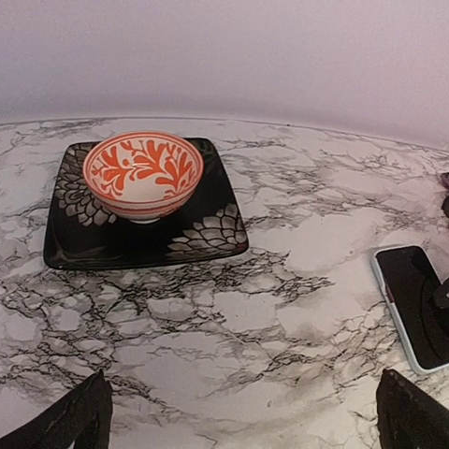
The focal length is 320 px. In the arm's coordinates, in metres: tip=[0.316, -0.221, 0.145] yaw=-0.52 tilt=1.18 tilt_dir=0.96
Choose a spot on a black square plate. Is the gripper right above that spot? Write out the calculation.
Black square plate: at (88, 238)
Going straight down, the gripper lands at: (203, 433)
Offset right in the image ≈ -0.123 m
Offset up in the image ≈ 0.161 m
Image right, in the arm's axes = (cos(yaw), sin(yaw)) = (cos(-0.52), sin(-0.52)) = (0.868, -0.497)
Image up, in the arm's axes = (-sin(yaw), cos(yaw)) = (0.497, 0.868)
Move = offset right · image right + offset up · image up = -0.123 · (0.868, -0.497) + 0.161 · (0.497, 0.868) = (-0.027, 0.201) m
Target = tip + move = (0.316, -0.221) + (-0.027, 0.201) = (0.289, -0.020) m
Distance to move = √((-0.027)² + 0.201²) = 0.203 m
Lined up (within 0.02 m)? 0.203 ≥ 0.02, so no
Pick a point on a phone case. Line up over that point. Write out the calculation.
Phone case: at (412, 359)
Going straight down, the gripper lands at: (203, 433)
Offset right in the image ≈ 0.197 m
Offset up in the image ≈ 0.057 m
Image right, in the arm's axes = (cos(yaw), sin(yaw)) = (cos(-0.52), sin(-0.52)) = (0.868, -0.497)
Image up, in the arm's axes = (-sin(yaw), cos(yaw)) = (0.497, 0.868)
Move = offset right · image right + offset up · image up = 0.197 · (0.868, -0.497) + 0.057 · (0.497, 0.868) = (0.199, -0.048) m
Target = tip + move = (0.316, -0.221) + (0.199, -0.048) = (0.515, -0.269) m
Distance to move = √(0.199² + (-0.048)²) = 0.205 m
Already lined up (within 0.02 m)? 0.205 ≥ 0.02, so no
